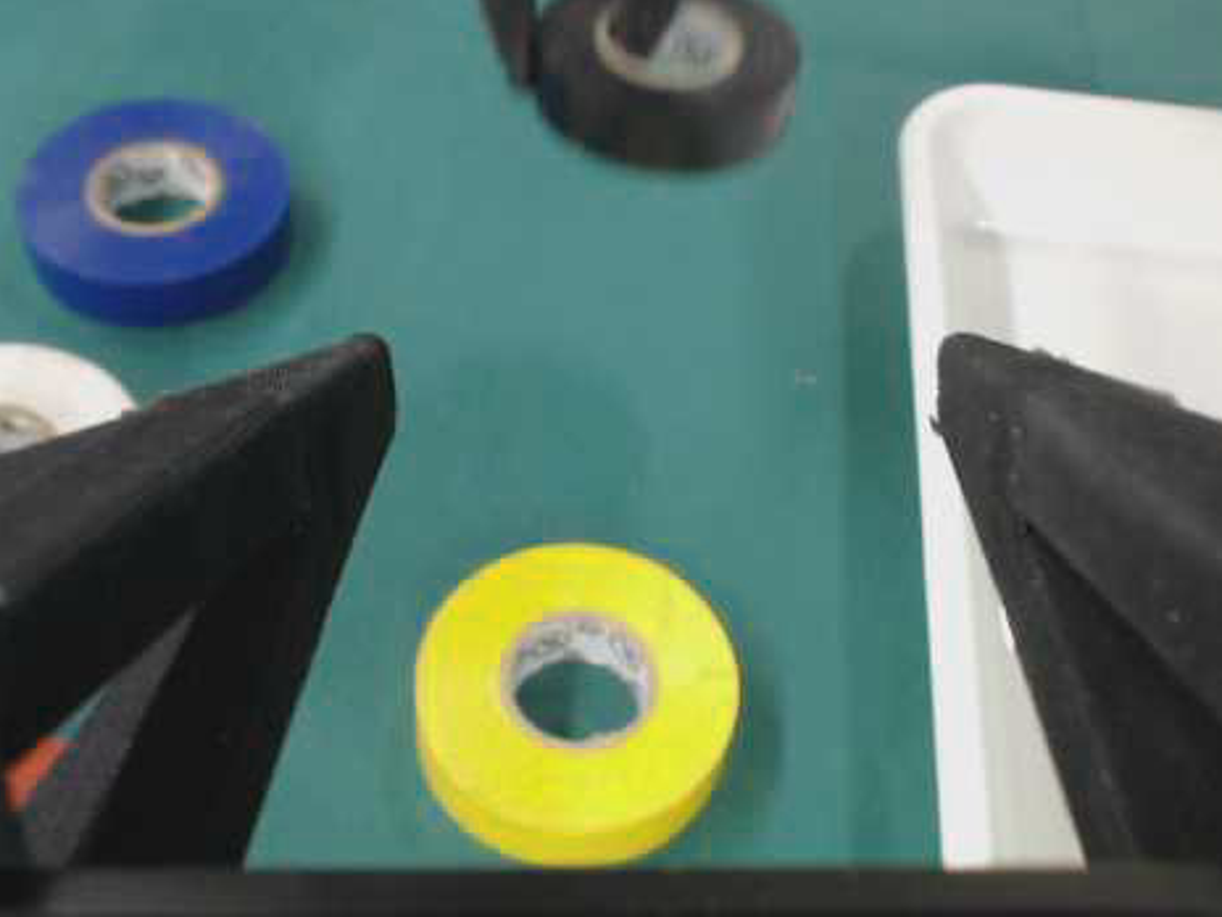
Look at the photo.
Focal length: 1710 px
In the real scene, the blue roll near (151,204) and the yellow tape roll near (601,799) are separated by 228 mm, point to point.
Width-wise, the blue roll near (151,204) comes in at 71 mm.
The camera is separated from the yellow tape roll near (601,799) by 365 mm.
